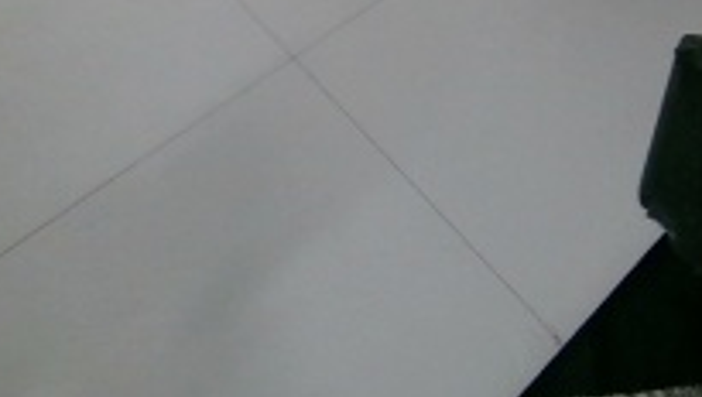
State how much farther from the camera pixel column 672, row 374 is than pixel column 306, row 275. Report lengths in centimetres. Reply in plain English.
Answer:
Pixel column 672, row 374 sits 5.2 cm further back.
How far into the scene is pixel column 49, row 285, counting from the camera in centimetres? Reply in plain English.
Answer:
That's 17.5 cm.
If I'm looking through this camera, how far away is pixel column 635, row 56 in centimetres? Reply in plain English.
Answer:
Roughly 26.2 cm.
Pixel column 275, row 275 or pixel column 570, row 59: which one is nearer the camera? Reply in plain English.
Answer:
Pixel column 275, row 275 is in front.
Say the depth of pixel column 628, row 111. Report lengths in centimetres. Reply in plain English.
Answer:
It's about 25.2 cm away.
How much is the distance from pixel column 635, row 56 to pixel column 306, row 275 in centimetres? Reply in plain English.
Answer:
I'd say 14.2 cm.
Length of the straight line joining pixel column 275, row 275 and pixel column 570, row 59 in centimetres? Reply in plain English.
Answer:
roughly 12.6 cm
what's the real distance pixel column 672, row 374 to pixel column 628, row 111
Report lengths in centimetres. Reply in plain English.
Answer:
roughly 8.2 cm
